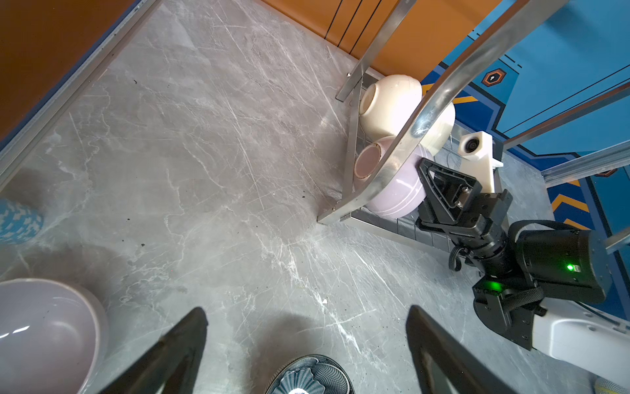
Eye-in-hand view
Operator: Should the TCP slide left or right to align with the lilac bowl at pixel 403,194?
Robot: right
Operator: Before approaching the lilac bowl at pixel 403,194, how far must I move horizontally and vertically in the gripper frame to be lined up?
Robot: right 125 millimeters, down 43 millimeters
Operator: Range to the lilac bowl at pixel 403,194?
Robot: approximately 289 millimeters
